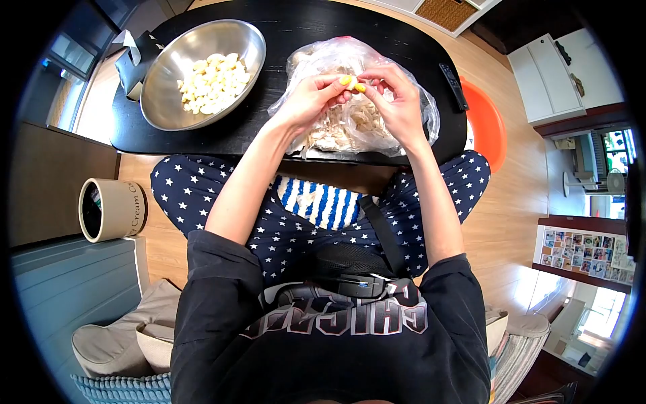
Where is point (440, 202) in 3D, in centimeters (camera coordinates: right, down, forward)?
(17.0, -1.2, 27.1)

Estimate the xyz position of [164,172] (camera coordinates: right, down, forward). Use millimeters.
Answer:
(-257, -60, 253)

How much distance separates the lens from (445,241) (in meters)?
0.279

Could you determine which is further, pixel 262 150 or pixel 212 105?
pixel 212 105

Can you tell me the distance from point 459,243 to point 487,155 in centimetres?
57.2

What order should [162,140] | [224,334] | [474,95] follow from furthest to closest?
1. [474,95]
2. [162,140]
3. [224,334]

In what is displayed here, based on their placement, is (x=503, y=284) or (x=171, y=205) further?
(x=503, y=284)

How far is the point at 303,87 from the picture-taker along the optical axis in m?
0.242

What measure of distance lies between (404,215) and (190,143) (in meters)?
0.462

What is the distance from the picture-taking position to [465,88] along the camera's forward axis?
1.858ft

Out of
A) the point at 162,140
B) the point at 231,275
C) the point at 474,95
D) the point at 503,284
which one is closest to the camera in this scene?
the point at 231,275

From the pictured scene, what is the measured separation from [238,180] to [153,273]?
2.858 feet

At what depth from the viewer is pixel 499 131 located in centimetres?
54.8

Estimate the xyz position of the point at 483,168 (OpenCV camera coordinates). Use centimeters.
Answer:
(34.3, -8.9, 34.7)

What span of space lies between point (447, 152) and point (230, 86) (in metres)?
0.492

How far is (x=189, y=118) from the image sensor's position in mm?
321

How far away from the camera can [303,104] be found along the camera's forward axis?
0.241 m

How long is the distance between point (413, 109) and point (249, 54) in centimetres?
30.5

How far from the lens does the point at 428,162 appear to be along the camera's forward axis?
10.17 inches

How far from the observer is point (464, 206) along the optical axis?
369 millimetres

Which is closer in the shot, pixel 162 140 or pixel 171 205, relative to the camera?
pixel 171 205

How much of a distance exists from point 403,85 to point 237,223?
288 millimetres

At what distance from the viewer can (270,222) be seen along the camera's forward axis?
1.232ft
